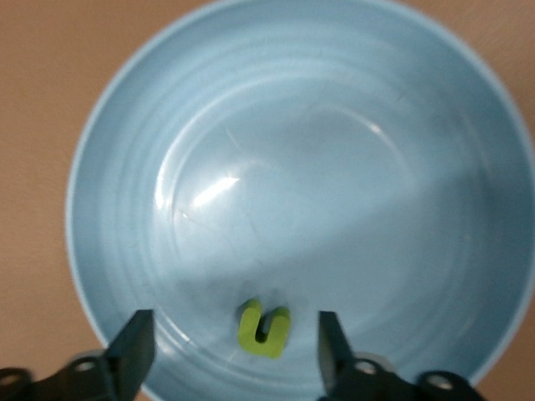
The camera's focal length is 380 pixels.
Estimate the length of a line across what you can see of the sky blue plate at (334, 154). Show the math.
Physical size ≈ 19.7 cm
Edge pixels: (70, 259), (531, 146)
Size in the image = √((531 - 70)² + (259 - 146)²) = 475 px
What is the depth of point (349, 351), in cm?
12.4
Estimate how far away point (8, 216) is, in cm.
19.7
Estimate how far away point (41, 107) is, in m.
0.190
